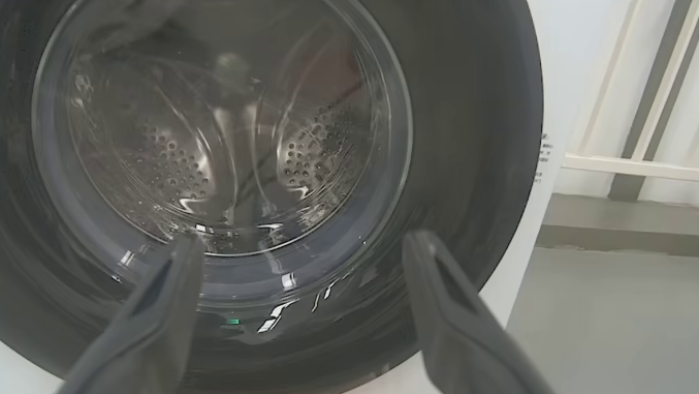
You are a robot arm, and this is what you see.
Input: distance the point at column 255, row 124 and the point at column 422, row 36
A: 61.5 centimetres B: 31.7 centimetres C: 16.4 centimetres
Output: C: 16.4 centimetres
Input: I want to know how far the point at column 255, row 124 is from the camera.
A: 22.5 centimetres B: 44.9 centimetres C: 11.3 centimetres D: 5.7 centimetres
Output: B: 44.9 centimetres
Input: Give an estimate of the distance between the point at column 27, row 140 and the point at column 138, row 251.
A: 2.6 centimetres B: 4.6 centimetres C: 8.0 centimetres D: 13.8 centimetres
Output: D: 13.8 centimetres
